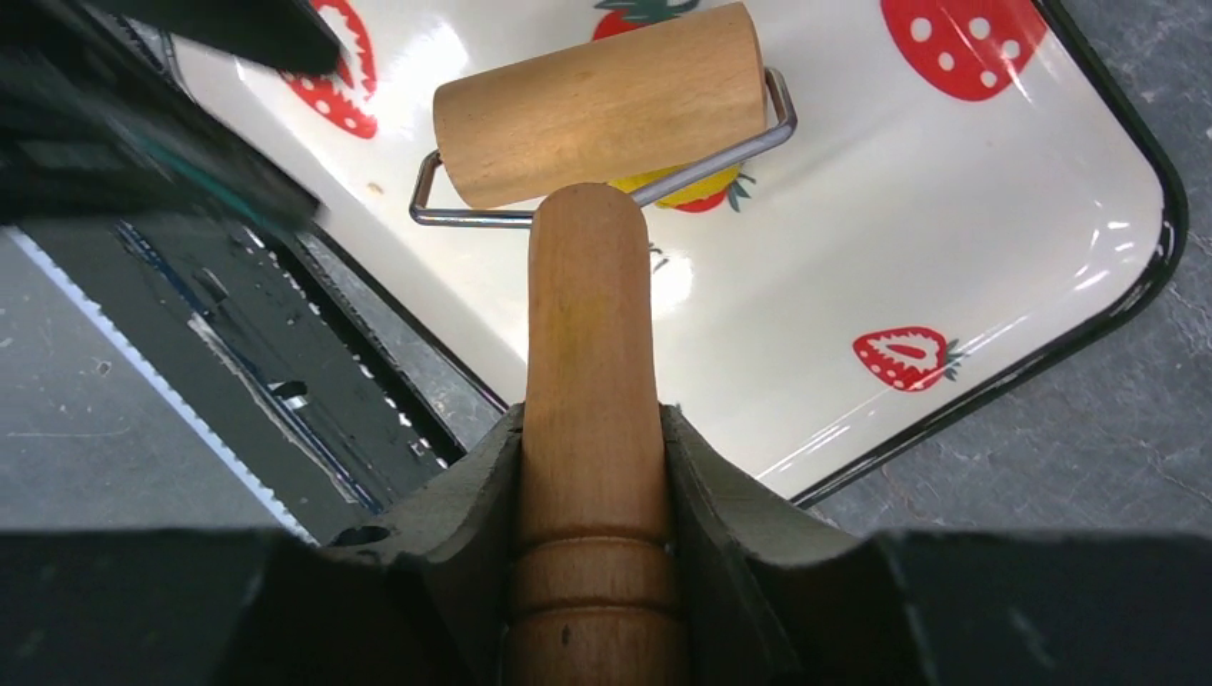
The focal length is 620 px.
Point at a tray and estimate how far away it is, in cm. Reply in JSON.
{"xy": [948, 236], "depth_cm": 24.7}
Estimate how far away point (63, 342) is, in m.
0.354
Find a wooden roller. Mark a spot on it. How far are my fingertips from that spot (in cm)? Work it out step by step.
Where the fingertips would meet: pixel (598, 416), depth ≈ 14.9 cm
Wooden roller: pixel (625, 106), depth ≈ 16.8 cm
Ahead = object depth − fingertip depth = 16.8 − 14.9 = 1.9 cm
Right of the fingertips ≈ 0.7 cm
Down from the fingertips ≈ -8.2 cm
Straight-line distance = √(ahead² + right² + down²) = √(1.9² + 0.7² + (-8.2)²) = 8.4 cm
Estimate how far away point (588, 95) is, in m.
0.169
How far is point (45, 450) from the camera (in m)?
0.391
